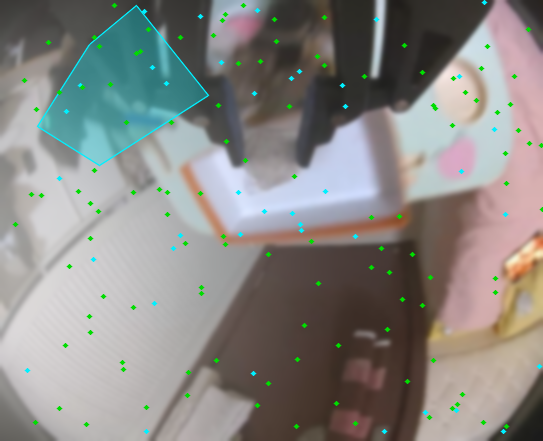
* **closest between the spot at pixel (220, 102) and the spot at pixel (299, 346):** The spot at pixel (220, 102).
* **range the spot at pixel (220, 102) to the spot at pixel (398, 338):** 771 mm.
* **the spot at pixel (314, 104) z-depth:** 74 mm.
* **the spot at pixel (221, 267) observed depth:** 886 mm.
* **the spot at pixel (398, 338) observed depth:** 509 mm.
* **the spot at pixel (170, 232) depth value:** 670 mm.
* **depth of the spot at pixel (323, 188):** 263 mm.
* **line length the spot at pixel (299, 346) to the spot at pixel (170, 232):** 602 mm.
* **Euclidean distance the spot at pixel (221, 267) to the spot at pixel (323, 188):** 740 mm.
